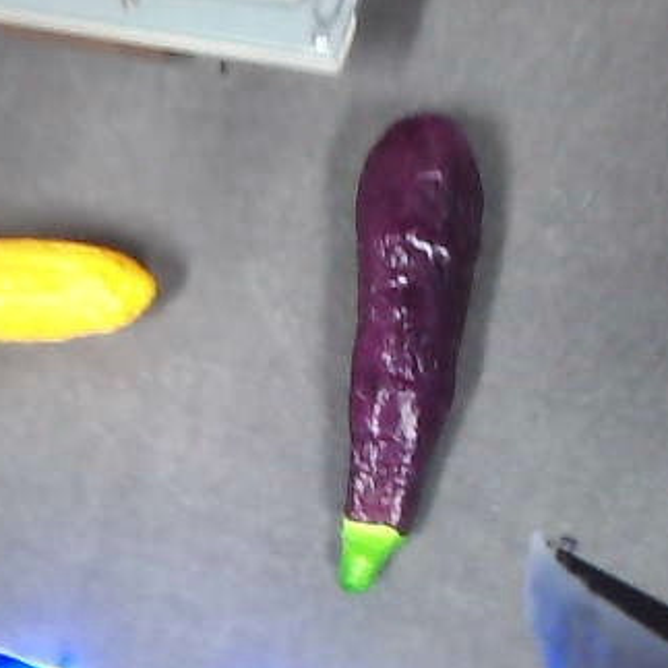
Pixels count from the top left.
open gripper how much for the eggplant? Somewhere near 3.5 cm.
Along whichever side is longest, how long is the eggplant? Looks like 15.0 cm.
